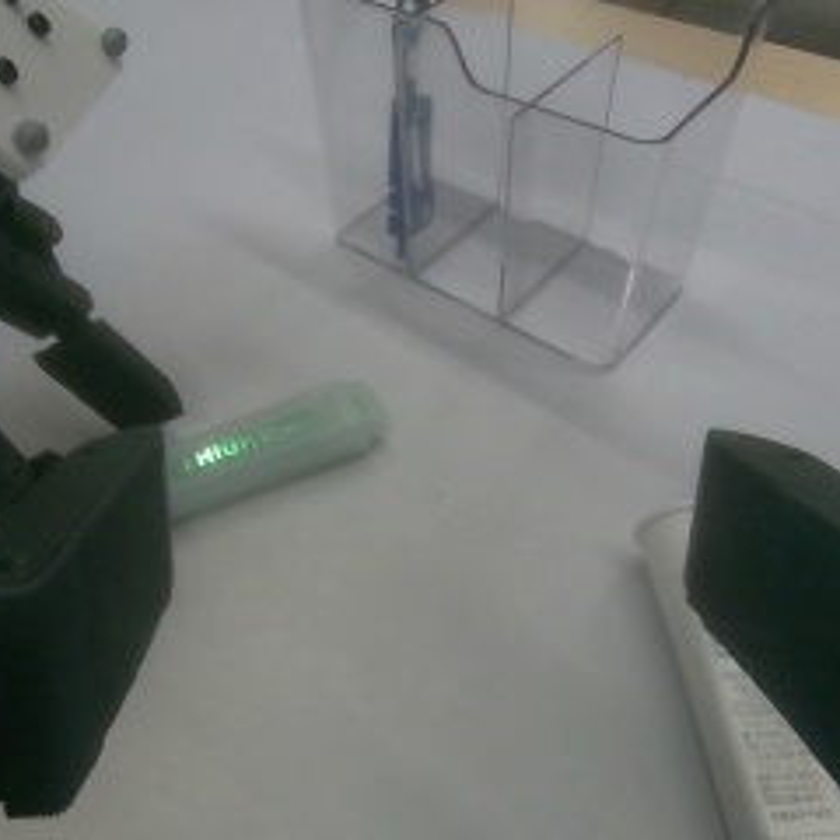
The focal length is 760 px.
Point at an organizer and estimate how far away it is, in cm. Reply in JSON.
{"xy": [526, 131], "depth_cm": 21.2}
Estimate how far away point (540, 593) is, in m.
0.21
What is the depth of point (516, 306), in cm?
26.4
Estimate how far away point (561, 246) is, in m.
0.23
